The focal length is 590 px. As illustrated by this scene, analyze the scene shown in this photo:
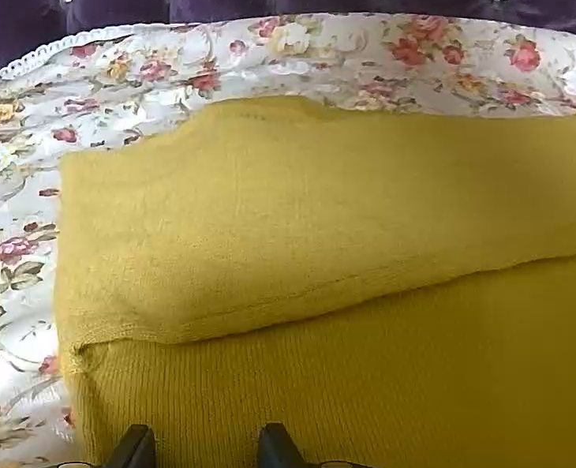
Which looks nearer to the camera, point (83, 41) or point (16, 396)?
point (16, 396)

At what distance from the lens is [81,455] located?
14.1cm

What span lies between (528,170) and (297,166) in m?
0.109

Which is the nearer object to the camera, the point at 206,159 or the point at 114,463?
the point at 114,463

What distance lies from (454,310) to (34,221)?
0.598 ft

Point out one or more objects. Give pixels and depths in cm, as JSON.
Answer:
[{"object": "mustard-yellow knit garment", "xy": [490, 365], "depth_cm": 16.9}]

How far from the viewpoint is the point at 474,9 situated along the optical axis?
43.2cm

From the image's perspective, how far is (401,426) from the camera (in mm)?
152

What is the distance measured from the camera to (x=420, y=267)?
202 millimetres

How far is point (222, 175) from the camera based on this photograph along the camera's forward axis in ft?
0.791

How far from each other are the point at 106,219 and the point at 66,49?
0.274 m

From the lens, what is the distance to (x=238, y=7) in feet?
1.573

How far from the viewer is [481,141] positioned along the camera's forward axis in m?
0.281

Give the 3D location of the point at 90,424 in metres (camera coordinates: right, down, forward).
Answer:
(-0.054, 0.052, 0.149)

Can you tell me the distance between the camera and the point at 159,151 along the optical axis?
276 mm

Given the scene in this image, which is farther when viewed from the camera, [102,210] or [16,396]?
[102,210]

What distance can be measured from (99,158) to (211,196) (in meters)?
0.077

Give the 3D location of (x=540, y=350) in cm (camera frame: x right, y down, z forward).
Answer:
(8.2, 3.4, 17.4)
